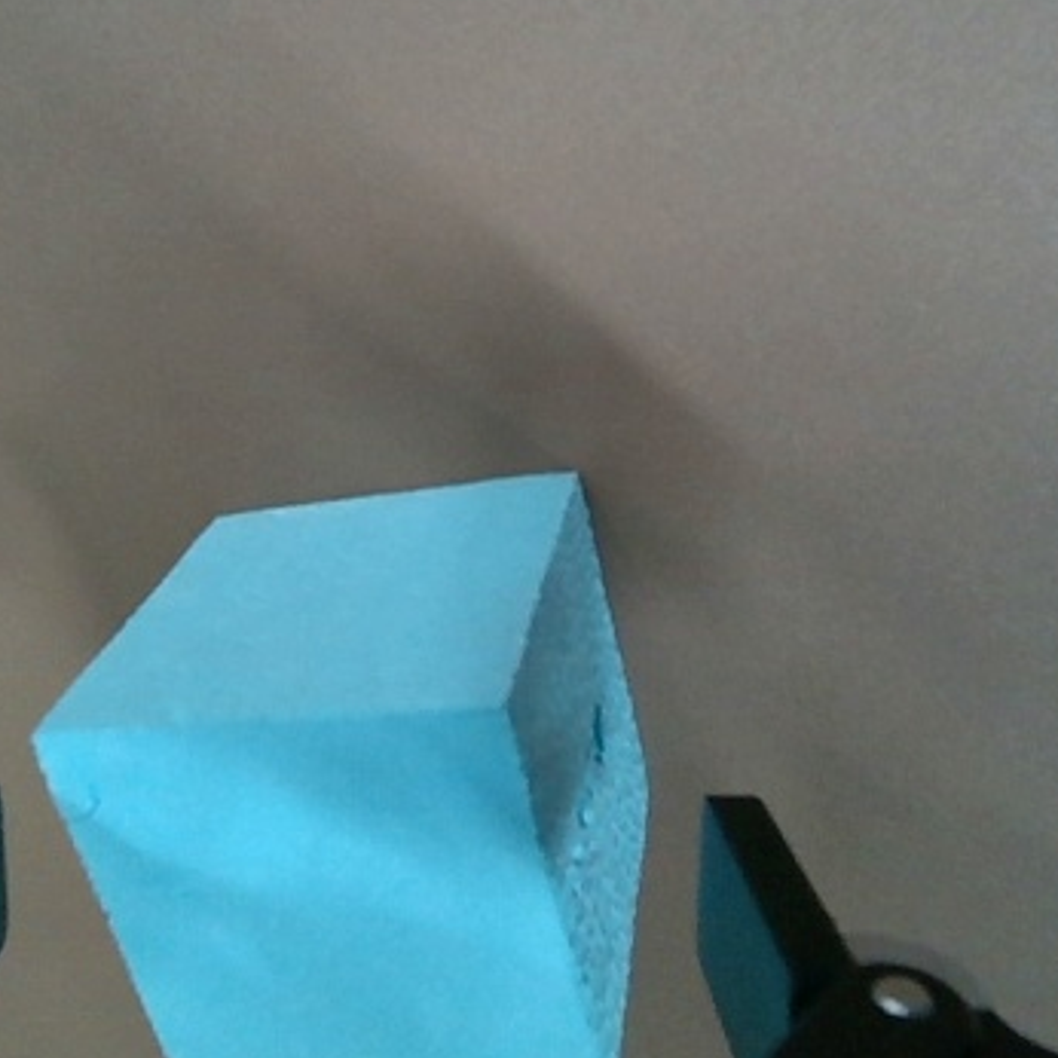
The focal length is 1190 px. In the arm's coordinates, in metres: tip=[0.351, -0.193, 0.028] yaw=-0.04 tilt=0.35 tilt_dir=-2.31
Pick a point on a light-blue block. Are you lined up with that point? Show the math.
Light-blue block: at (347, 759)
Where the gripper would land: (354, 852)
Offset right in the picture ≈ 0.007 m
Offset up in the picture ≈ 0.032 m
Picture right, in the arm's axes = (cos(yaw), sin(yaw)) = (cos(-0.04), sin(-0.04)) = (0.999, -0.040)
Picture up, in the arm's axes = (-sin(yaw), cos(yaw)) = (0.040, 0.999)
Move = offset right * picture right + offset up * picture up = 0.007 * (0.999, -0.040) + 0.032 * (0.040, 0.999) = (0.008, 0.032) m
New position = tip + move = (0.351, -0.193) + (0.008, 0.032) = (0.359, -0.161) m
Distance to move = sqrt(0.008^2 + 0.032^2) = 0.033 m
Lined up (within 0.02 m)? 0.033 >= 0.02, so no
